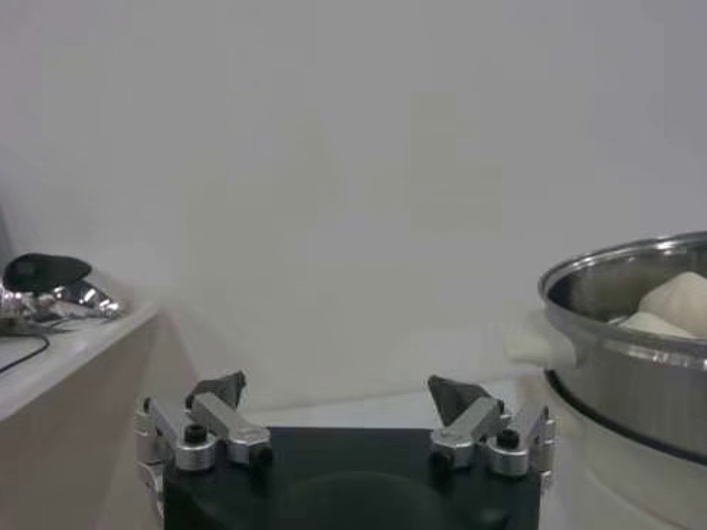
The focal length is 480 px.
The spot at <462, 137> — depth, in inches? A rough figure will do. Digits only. 26
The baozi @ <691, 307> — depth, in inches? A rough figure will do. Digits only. 17
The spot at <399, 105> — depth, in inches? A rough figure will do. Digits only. 26
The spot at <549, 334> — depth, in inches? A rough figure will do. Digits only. 14
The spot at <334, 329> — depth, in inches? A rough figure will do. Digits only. 28
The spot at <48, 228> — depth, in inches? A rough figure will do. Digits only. 28
